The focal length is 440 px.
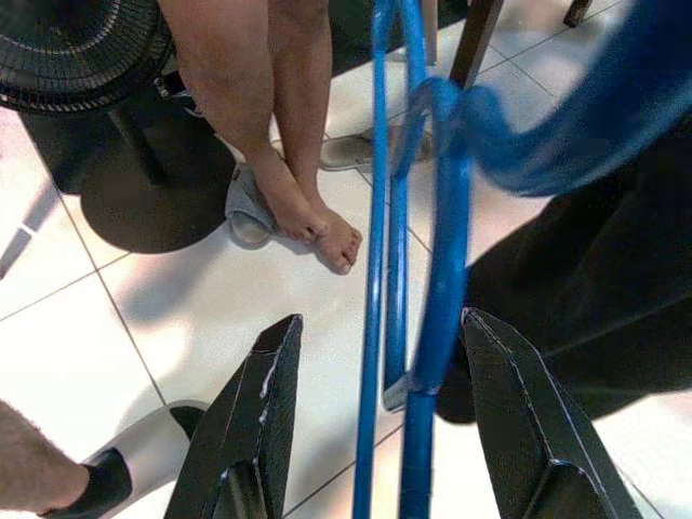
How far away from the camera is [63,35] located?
53.1 cm

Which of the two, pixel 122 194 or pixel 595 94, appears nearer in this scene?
pixel 595 94

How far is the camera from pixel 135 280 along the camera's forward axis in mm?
794

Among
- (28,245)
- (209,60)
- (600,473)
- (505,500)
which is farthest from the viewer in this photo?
(28,245)

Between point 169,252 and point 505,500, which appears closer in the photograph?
point 505,500

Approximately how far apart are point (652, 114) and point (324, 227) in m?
0.713

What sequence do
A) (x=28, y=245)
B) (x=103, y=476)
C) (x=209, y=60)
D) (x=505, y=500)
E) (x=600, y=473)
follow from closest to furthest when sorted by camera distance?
(x=600, y=473) → (x=505, y=500) → (x=209, y=60) → (x=103, y=476) → (x=28, y=245)

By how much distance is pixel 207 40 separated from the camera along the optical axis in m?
0.414

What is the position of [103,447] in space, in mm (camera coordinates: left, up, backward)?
(353, -270, -624)

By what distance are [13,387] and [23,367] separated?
33 millimetres

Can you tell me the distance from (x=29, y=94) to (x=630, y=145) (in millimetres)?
663

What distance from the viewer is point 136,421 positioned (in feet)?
2.258

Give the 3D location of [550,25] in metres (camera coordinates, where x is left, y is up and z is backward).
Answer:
(-0.544, 0.634, -1.201)

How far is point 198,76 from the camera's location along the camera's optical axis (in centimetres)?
46.5

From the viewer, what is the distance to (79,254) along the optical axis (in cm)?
81.3

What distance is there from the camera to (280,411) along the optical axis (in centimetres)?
8.6

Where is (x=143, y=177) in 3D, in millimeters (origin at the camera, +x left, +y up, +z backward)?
(414, 159, -874)

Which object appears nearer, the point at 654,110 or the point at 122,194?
the point at 654,110

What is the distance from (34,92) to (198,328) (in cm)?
41.2

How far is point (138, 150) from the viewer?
78.4 cm

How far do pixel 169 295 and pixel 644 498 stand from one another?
0.835m

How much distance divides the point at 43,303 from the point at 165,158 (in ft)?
1.146

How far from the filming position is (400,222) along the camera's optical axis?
0.540 ft
